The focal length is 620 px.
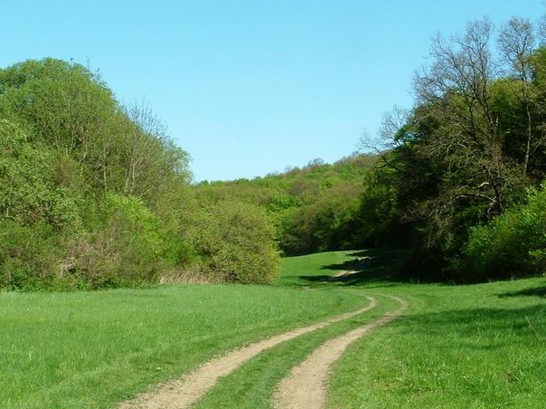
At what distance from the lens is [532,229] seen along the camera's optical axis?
39419mm

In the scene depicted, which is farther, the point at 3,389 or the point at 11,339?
the point at 11,339

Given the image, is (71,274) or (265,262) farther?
(265,262)

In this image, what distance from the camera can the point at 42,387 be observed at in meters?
10.8

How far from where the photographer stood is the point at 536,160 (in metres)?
52.6

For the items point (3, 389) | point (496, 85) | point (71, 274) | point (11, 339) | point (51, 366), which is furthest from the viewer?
point (496, 85)

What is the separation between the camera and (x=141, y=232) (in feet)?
143

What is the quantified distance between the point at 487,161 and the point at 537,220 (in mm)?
9106

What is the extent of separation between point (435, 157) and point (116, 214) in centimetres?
2638

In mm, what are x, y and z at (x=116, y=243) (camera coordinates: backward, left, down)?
(-39760, 10043, 2526)

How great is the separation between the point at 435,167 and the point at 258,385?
47378 millimetres

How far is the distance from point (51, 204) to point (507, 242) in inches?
1180

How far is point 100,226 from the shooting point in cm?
4059

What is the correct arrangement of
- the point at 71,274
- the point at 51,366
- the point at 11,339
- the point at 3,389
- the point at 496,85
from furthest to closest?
1. the point at 496,85
2. the point at 71,274
3. the point at 11,339
4. the point at 51,366
5. the point at 3,389

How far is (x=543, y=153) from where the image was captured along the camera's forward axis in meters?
51.5

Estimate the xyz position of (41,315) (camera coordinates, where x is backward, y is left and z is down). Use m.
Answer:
(-20.20, 7.55, 3.61)

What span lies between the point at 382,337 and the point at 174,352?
6109 mm

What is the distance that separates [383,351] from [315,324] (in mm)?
6867

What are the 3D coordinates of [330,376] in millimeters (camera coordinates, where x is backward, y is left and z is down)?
(-12106, -1133, 3401)

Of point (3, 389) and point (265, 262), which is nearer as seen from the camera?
point (3, 389)

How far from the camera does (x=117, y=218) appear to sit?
134 ft

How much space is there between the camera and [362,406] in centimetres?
936

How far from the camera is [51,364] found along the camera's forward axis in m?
12.6
